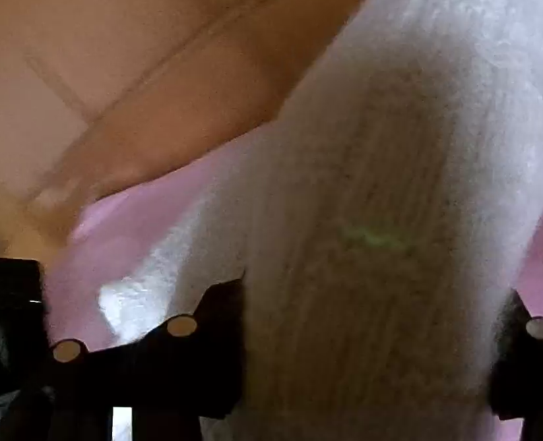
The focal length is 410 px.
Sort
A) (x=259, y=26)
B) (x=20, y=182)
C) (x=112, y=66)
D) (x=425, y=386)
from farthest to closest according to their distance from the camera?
(x=20, y=182)
(x=112, y=66)
(x=259, y=26)
(x=425, y=386)

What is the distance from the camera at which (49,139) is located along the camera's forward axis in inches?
32.93

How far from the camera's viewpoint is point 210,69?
0.58 meters

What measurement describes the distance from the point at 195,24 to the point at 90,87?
0.906 feet

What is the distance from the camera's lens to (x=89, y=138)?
2.590 ft

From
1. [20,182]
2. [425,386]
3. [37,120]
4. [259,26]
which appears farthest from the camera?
[20,182]

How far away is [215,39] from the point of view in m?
0.53

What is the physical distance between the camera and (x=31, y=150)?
0.90 meters

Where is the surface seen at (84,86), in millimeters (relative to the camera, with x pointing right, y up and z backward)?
(-360, 227, -675)

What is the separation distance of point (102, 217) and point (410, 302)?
88.3cm

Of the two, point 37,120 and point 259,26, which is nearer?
point 259,26

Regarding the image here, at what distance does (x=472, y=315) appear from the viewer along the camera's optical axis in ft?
0.26

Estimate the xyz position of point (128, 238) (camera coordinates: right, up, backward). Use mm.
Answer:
(-241, -37, -657)

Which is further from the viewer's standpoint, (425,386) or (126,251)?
(126,251)

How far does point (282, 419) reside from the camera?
83mm

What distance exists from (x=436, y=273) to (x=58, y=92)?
81.8cm

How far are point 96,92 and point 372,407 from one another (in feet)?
2.44

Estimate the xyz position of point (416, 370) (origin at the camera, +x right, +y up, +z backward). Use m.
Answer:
(0.028, -0.032, -0.077)

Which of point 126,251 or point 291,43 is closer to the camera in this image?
point 291,43

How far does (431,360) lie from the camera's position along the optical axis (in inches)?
3.02

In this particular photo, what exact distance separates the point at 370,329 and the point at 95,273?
688 mm

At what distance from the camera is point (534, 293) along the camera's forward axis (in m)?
0.17

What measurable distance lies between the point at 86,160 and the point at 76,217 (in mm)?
298
